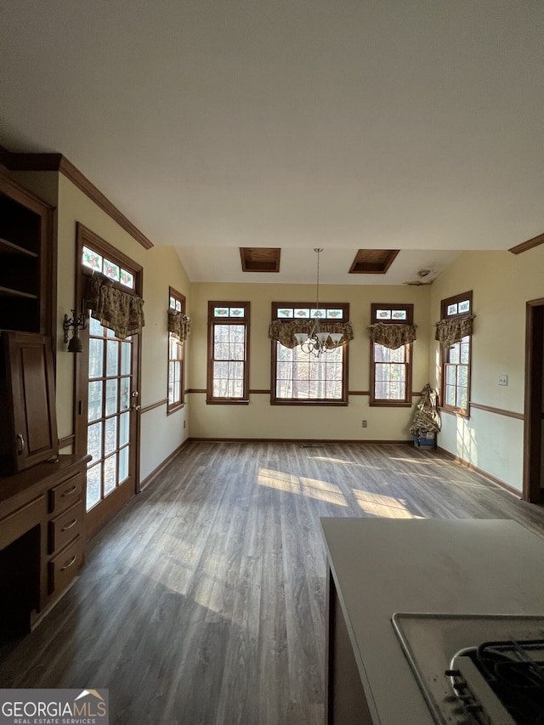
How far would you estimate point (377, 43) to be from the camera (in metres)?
1.54

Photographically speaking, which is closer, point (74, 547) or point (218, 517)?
point (74, 547)

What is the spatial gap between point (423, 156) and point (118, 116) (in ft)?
5.93

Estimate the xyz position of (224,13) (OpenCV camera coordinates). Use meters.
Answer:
(-0.18, -1.32, 1.41)

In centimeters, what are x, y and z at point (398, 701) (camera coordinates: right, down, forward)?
(22, 60, 66)

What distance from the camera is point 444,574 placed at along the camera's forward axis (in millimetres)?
1075

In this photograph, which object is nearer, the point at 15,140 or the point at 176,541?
the point at 15,140

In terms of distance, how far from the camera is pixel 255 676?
5.80 feet

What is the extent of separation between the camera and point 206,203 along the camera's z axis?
3.12m

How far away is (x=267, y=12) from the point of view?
141cm

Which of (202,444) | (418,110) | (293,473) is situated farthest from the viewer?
(202,444)

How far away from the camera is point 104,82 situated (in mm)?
1767

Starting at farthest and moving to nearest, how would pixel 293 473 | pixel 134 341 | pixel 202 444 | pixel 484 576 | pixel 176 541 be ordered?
pixel 202 444 > pixel 293 473 > pixel 134 341 > pixel 176 541 > pixel 484 576

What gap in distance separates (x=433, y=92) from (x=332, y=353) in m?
5.13

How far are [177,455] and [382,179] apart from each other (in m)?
4.71

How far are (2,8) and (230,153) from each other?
3.98 feet

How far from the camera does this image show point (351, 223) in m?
3.52

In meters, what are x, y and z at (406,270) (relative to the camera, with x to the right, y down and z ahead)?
(2.27, -1.54, 6.27)

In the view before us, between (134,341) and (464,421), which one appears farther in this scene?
(464,421)

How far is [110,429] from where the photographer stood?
3398 mm

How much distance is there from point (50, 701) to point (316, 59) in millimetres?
2985

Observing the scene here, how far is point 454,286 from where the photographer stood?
5.85 meters

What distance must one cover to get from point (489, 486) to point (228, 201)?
174 inches
